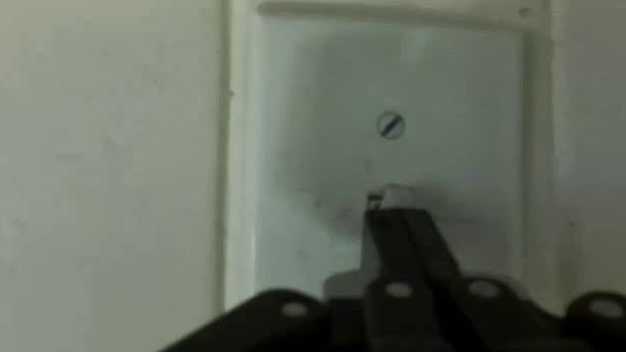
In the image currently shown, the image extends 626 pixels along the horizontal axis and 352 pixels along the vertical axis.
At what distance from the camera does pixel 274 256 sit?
0.579ft

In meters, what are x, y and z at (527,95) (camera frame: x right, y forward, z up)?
(0.054, 0.193, 0.021)

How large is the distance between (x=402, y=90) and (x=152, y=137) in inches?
2.47

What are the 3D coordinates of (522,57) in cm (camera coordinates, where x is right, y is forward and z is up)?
(5.3, 19.3, 3.0)

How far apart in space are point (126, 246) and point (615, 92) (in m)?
0.130

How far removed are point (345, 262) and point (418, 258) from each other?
0.037m

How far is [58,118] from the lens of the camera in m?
0.174

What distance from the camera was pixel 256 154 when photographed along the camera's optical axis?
0.589 ft

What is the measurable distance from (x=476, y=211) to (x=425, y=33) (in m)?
0.046

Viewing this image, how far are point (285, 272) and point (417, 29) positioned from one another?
7.0 centimetres

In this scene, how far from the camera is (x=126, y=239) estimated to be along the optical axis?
173 millimetres

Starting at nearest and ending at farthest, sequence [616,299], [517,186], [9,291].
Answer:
[616,299]
[9,291]
[517,186]

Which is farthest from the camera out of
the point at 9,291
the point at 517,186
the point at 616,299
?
the point at 517,186

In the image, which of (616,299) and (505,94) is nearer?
(616,299)

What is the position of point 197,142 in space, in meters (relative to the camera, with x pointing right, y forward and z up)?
(-0.028, 0.179, 0.008)

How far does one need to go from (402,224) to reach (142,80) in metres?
0.072

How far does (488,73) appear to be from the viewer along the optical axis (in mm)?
191

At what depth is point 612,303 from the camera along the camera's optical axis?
0.124 meters

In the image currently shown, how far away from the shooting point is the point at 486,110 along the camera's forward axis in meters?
0.189

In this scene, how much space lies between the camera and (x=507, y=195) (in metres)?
0.188

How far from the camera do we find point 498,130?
18.9 cm

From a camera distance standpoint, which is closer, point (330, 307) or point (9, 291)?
point (330, 307)

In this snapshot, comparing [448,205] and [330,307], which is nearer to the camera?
[330,307]
